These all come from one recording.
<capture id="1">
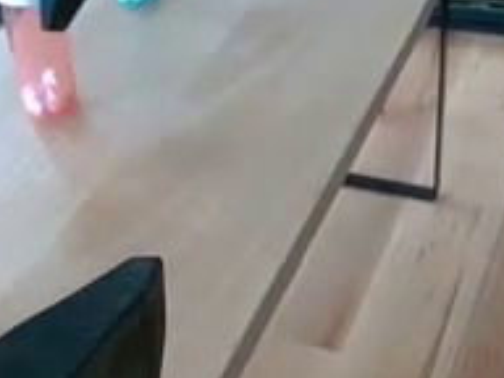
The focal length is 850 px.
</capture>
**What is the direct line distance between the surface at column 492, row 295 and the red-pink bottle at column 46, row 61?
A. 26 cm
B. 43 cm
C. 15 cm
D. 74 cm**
A.

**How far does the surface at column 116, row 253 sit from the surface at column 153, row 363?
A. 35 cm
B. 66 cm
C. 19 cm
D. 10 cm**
C.

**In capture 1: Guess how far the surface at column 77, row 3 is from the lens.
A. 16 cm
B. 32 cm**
B.

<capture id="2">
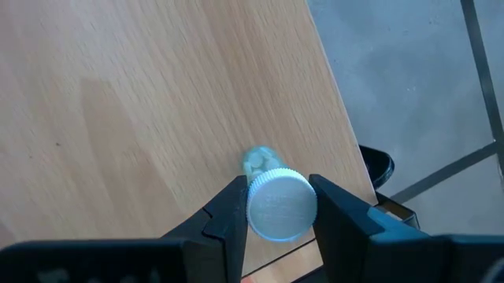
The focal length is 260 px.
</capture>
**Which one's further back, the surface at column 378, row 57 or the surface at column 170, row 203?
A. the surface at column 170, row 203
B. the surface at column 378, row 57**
B.

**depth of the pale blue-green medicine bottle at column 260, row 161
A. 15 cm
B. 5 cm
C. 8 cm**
A.

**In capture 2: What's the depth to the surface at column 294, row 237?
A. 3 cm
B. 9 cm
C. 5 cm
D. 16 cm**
B.

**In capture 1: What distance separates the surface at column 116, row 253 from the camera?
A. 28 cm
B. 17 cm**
A.

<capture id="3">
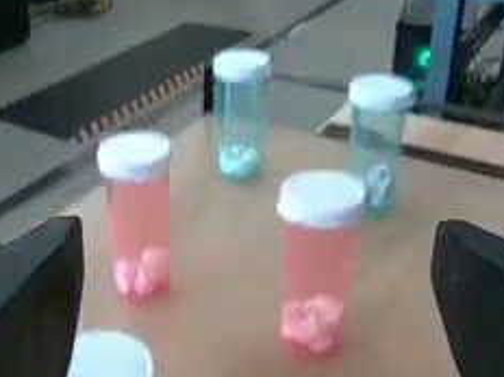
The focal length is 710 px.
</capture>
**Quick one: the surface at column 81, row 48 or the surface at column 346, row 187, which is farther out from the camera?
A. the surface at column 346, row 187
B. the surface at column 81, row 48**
B.

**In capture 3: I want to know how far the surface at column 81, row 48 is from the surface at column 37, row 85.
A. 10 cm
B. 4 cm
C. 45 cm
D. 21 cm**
C.

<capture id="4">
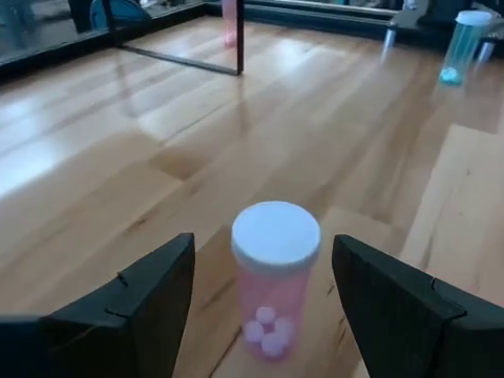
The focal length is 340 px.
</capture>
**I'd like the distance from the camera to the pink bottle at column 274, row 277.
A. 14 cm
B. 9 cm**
B.

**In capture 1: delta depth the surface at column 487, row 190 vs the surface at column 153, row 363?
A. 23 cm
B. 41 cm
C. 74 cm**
B.

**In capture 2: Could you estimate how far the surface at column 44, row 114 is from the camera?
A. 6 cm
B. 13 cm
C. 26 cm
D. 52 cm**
B.

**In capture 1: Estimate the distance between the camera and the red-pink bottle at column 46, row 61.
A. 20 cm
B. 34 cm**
B.

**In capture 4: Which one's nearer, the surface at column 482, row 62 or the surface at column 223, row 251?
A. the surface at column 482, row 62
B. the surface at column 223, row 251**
B.

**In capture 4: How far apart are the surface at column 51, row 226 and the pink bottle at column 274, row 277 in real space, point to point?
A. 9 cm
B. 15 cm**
B.

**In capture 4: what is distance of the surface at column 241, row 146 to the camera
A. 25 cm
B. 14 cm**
A.

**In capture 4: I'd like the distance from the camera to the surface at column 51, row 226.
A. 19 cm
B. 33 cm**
A.

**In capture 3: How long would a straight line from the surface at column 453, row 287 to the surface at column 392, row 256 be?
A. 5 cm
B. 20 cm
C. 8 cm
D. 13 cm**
B.

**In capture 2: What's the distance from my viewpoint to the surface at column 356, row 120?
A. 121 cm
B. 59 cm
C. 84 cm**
A.

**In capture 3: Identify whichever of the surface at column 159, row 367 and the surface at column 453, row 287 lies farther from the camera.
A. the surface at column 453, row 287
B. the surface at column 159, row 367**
B.

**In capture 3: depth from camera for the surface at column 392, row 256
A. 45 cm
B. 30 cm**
B.

